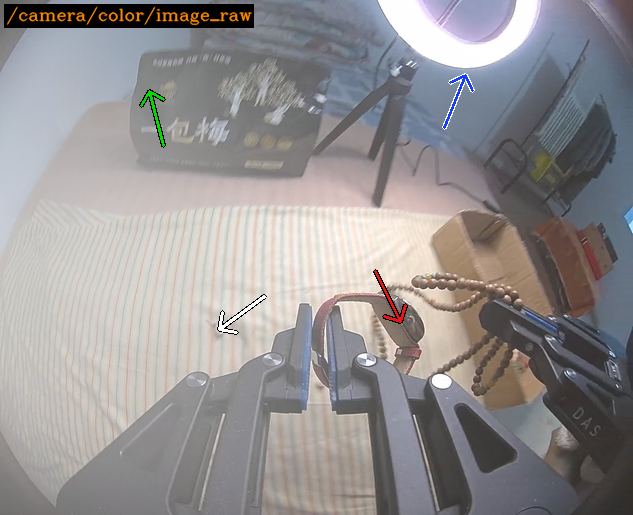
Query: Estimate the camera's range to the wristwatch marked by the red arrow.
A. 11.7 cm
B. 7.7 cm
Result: A
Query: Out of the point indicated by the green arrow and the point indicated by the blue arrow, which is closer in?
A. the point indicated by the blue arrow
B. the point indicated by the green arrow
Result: B
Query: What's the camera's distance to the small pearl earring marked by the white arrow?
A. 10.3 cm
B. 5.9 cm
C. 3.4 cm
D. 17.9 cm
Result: D
